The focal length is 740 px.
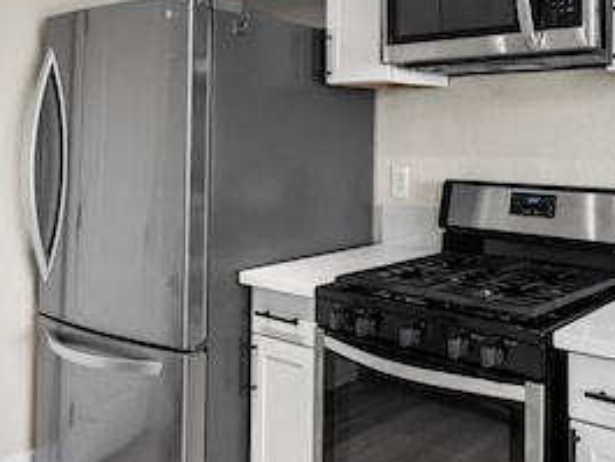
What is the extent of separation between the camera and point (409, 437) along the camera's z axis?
2.05 metres

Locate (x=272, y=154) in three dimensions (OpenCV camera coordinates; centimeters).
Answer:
(-11, -27, 259)

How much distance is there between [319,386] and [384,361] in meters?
0.33

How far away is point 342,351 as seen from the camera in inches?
86.4

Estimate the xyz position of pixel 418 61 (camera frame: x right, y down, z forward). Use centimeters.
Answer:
(35, -54, 229)

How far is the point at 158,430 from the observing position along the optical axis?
2.56m

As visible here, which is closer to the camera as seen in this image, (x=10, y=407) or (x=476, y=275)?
(x=476, y=275)

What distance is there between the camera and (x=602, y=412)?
1639 mm

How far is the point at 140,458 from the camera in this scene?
2628 millimetres

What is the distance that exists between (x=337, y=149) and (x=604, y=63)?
112 cm

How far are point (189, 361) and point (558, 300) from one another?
1.18 m

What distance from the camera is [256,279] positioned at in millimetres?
2488

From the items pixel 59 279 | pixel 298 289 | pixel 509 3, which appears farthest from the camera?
pixel 59 279

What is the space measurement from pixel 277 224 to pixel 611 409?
1.34 m

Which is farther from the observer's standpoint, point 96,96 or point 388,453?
point 96,96

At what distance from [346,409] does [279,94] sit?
1062mm

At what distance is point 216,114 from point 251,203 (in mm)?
326

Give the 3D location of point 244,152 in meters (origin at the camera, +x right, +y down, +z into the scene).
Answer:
(-0.19, -0.27, 2.50)

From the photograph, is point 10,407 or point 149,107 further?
point 10,407

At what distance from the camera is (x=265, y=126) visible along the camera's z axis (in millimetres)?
2548

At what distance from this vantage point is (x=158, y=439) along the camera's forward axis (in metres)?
2.57

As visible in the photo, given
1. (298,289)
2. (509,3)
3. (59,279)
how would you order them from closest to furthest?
(509,3) → (298,289) → (59,279)

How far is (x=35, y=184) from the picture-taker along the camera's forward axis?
2901 mm
